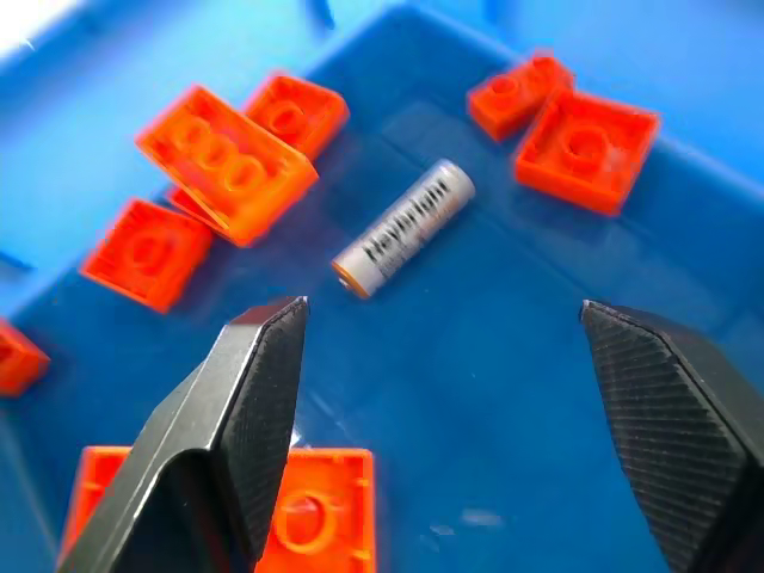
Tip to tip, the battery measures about 2.0 inches.
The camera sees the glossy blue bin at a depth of 4.9 inches.
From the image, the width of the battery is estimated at 0.6 inches.
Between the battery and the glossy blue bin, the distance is 2.0 inches.
